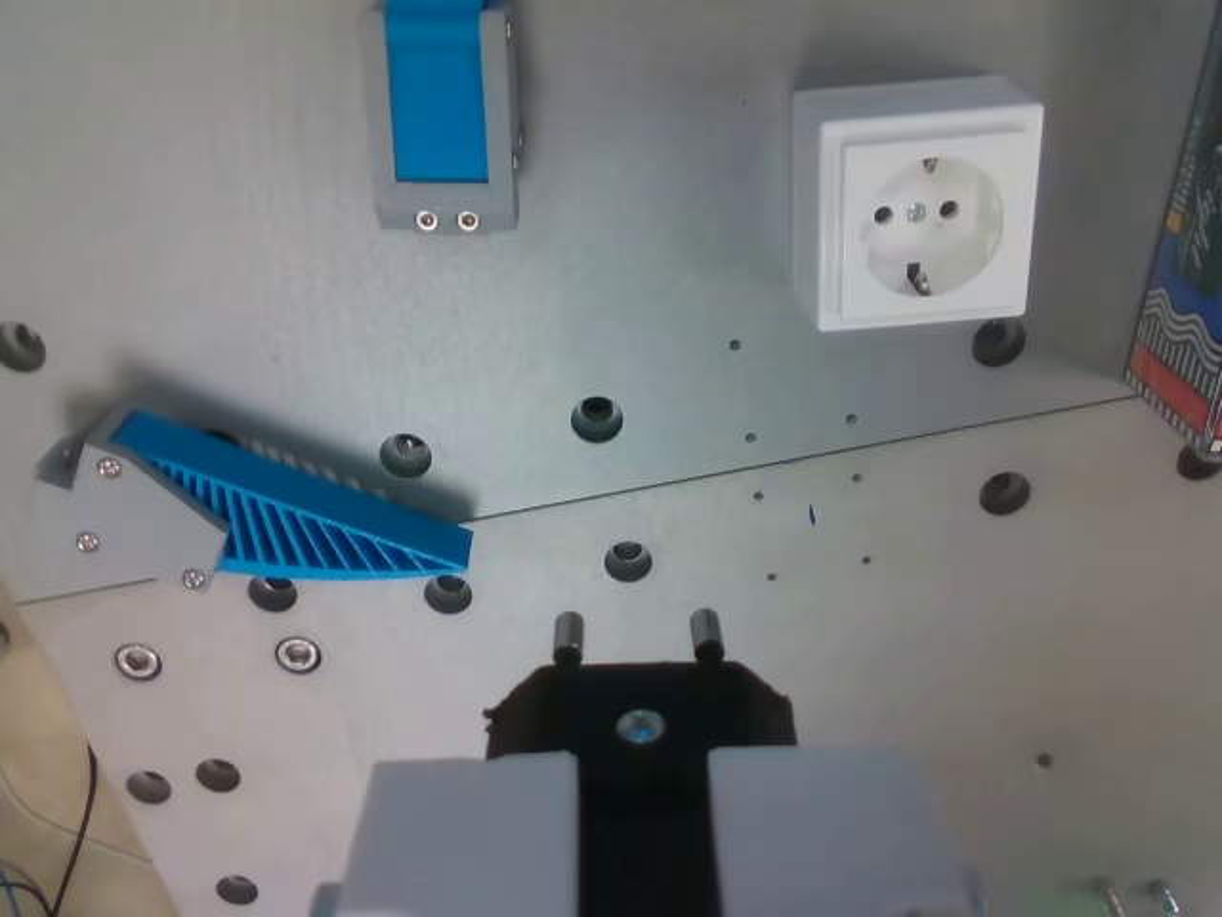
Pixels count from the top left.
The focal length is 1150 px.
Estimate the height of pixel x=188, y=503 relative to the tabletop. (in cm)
Its height is 3.9 cm.
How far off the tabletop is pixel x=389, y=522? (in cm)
Its height is 2.1 cm.
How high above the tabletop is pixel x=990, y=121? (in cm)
Its height is 4.9 cm.
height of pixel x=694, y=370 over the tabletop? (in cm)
It's 0.0 cm up.
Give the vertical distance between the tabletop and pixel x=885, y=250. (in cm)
Its height is 3.4 cm.
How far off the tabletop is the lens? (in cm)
It's 37.3 cm up.
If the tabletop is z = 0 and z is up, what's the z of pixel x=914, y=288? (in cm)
Its height is 4.5 cm.
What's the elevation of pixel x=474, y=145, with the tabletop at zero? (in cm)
It's 4.0 cm up.
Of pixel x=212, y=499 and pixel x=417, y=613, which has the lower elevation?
Pixel x=417, y=613 is lower.
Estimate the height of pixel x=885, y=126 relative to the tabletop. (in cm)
It's 4.9 cm up.
